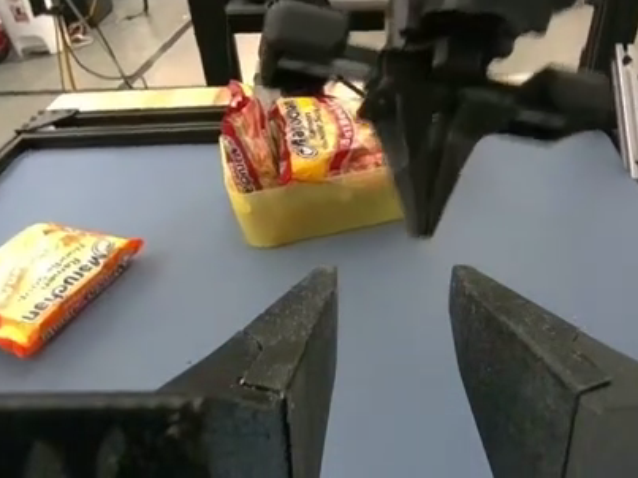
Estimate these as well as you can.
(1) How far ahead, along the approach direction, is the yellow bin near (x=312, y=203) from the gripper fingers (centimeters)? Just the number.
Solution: 33.0
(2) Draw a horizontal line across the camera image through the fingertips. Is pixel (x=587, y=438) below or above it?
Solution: below
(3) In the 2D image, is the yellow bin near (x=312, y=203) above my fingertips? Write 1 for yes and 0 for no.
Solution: 1
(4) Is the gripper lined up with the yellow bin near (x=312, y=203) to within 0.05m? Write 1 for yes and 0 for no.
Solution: 0
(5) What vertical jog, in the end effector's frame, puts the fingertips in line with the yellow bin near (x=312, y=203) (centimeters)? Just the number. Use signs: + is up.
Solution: -10.5
